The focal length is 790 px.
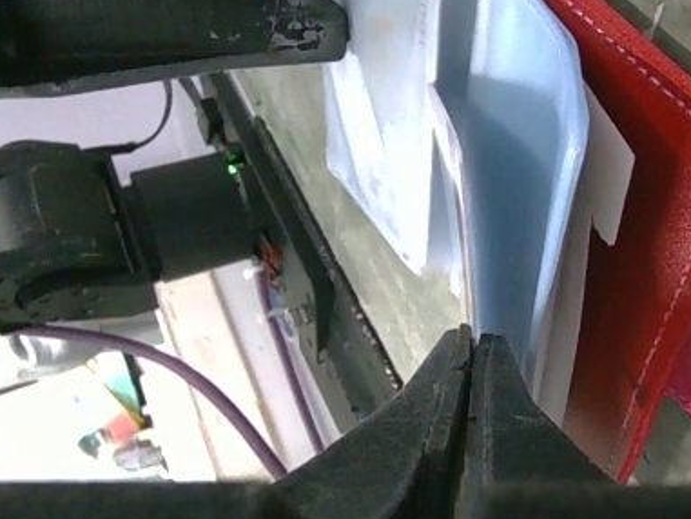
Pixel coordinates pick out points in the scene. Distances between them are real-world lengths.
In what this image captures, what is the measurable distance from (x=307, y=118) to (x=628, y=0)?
23.5 cm

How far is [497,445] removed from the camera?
87mm

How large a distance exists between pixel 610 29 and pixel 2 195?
0.348 metres

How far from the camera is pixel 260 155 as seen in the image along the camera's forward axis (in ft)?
1.459

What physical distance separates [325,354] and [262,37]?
0.839 feet

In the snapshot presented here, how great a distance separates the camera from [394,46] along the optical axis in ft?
0.584

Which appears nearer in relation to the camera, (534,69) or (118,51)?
(534,69)

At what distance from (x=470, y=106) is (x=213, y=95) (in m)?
0.354

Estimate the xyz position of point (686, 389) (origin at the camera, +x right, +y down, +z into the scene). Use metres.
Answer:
(0.062, 0.024, 0.135)

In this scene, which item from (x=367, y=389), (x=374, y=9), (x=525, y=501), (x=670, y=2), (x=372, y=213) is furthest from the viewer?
(x=367, y=389)

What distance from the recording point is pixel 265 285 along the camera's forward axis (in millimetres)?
565

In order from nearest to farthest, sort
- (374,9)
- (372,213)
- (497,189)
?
(497,189) → (374,9) → (372,213)

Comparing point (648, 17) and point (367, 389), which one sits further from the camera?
point (367, 389)

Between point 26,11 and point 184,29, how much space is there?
0.107ft

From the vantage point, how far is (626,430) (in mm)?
139

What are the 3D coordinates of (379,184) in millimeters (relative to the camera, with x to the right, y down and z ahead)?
(10, -20, 213)

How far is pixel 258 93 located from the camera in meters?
0.427

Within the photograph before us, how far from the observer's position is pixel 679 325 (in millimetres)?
119

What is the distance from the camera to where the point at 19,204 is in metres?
0.400

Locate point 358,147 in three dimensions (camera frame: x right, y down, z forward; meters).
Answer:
(0.004, -0.031, 0.218)

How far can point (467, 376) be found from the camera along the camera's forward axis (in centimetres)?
11.5

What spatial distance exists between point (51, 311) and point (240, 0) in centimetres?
26.2

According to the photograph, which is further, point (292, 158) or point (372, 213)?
point (292, 158)
